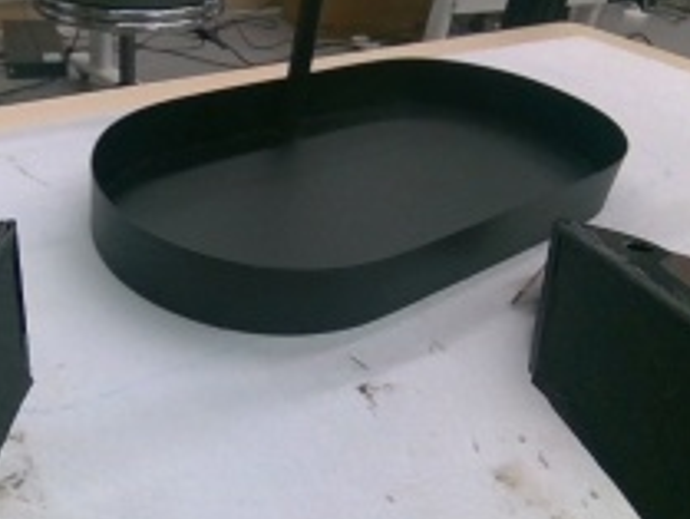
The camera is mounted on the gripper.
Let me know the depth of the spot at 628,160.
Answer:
about 46.5 cm
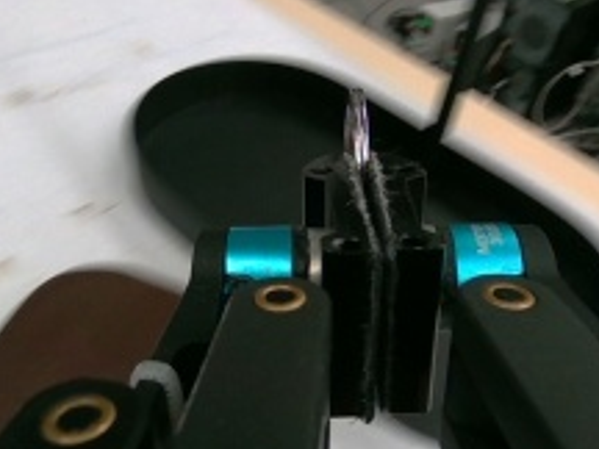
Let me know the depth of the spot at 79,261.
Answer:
about 30.0 cm
